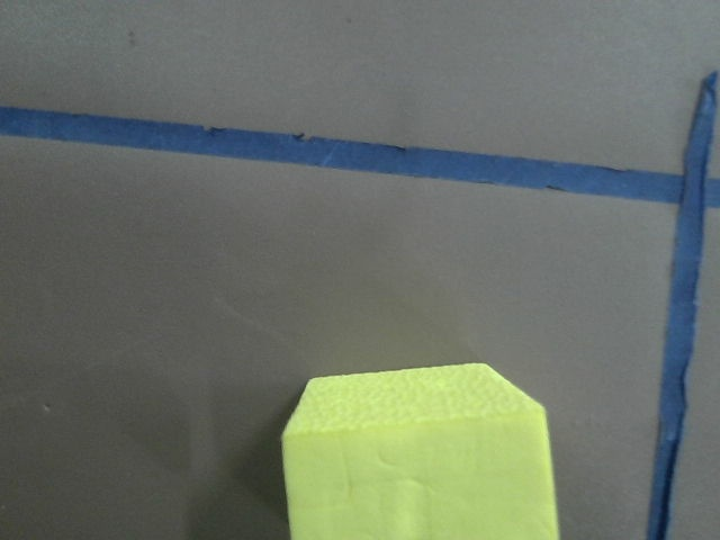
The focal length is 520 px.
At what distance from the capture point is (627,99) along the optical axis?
0.178 meters

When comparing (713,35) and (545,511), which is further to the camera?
(713,35)

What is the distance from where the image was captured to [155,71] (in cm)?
17.8

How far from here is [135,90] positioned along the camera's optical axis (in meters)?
0.178

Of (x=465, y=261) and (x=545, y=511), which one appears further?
(x=465, y=261)

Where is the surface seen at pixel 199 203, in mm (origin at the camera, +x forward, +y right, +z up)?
(178, -55, 24)

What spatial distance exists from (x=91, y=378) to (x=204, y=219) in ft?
0.218

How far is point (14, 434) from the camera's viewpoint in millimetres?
178

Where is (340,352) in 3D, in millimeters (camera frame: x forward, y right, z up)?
(178, -7, -27)

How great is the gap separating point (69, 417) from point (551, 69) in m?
0.203

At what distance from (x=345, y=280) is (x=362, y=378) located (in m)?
0.033

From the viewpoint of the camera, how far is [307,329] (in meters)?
0.178

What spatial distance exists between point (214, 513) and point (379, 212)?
0.384 feet

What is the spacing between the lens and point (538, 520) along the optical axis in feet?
0.383

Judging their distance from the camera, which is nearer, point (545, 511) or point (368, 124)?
point (545, 511)

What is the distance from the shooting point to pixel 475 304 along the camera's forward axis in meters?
0.178

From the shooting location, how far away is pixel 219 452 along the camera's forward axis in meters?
0.178

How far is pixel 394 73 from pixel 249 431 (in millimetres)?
131

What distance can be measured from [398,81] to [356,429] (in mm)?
118

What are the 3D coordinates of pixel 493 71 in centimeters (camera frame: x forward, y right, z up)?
(17.8, 4.5, 6.9)

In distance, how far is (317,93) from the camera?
17.8 cm
